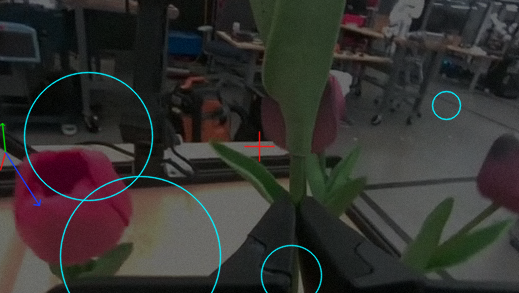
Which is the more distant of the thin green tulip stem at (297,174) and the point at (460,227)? point at (460,227)
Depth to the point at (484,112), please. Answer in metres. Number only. 4.77
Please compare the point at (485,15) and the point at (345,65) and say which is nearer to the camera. point at (345,65)
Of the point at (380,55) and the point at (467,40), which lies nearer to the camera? point at (380,55)
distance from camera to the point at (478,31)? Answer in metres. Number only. 4.85
